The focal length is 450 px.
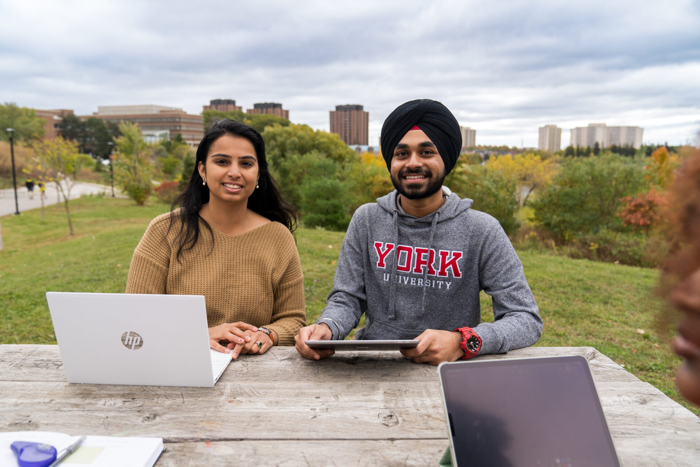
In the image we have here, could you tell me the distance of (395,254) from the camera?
7.13 ft

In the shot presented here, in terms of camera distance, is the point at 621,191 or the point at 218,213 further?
the point at 621,191

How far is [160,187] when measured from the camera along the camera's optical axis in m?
26.6

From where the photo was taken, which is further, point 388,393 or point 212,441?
point 388,393

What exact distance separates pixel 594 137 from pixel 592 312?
105ft

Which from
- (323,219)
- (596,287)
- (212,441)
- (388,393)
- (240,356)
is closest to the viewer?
(212,441)

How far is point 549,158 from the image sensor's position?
31.4m

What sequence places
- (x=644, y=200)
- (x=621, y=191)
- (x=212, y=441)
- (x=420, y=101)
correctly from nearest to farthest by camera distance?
(x=212, y=441) → (x=420, y=101) → (x=644, y=200) → (x=621, y=191)

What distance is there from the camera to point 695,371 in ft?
1.28

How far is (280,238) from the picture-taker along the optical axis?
242 centimetres

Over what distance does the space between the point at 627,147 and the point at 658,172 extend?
24.3 metres

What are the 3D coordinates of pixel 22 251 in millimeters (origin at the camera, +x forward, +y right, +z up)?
(11773, -8609, -465)

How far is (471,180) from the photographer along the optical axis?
19.5 meters

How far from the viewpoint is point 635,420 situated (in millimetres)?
1372

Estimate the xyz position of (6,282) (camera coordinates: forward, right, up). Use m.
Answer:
(7.75, -5.95, -0.84)

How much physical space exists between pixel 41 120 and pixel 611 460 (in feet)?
219

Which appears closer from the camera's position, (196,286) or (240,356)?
(240,356)

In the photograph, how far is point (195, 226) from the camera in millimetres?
2311

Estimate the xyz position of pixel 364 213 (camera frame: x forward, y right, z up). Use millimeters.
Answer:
(2338, 75, 102)

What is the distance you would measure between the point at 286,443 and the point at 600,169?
16320 millimetres

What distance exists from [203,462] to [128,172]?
24606mm

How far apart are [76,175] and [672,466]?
4362 centimetres

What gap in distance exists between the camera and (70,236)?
13750 millimetres
